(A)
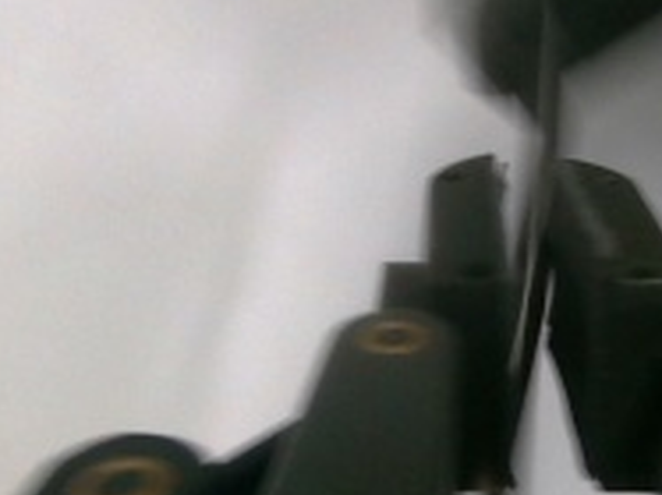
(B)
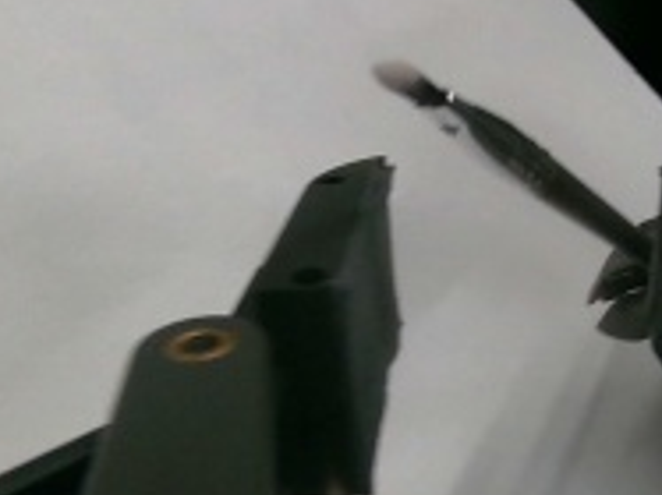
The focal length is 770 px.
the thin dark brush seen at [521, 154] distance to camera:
356 millimeters.
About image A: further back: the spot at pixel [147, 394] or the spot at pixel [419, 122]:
The spot at pixel [419, 122].
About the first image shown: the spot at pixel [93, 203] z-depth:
176 millimeters.
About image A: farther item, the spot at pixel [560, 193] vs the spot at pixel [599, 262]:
The spot at pixel [560, 193].
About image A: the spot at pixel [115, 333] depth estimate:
166 millimeters.
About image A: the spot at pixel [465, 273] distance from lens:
87 millimeters.
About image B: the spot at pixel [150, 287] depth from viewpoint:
210 millimeters.
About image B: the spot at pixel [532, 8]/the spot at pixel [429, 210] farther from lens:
The spot at pixel [532, 8].
